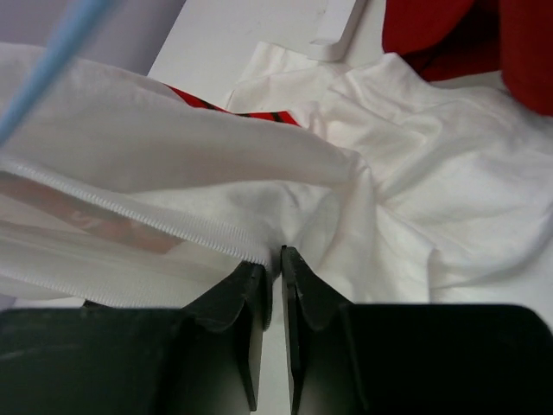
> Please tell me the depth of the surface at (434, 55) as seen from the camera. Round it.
About 26 centimetres.
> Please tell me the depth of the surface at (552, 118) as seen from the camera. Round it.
About 22 centimetres.
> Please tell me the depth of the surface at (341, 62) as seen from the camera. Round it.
About 34 centimetres.
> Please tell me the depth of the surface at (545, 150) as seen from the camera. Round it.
About 22 centimetres.
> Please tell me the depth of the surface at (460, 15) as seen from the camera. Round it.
About 21 centimetres.
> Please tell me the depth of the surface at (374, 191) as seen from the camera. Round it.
About 26 centimetres.
